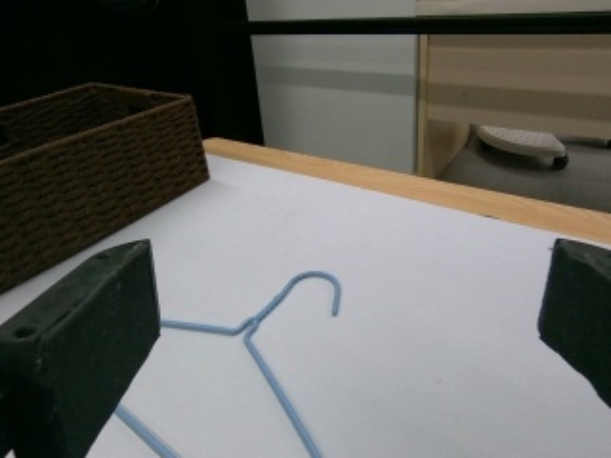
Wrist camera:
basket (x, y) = (20, 208)
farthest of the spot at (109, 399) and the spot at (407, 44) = the spot at (407, 44)
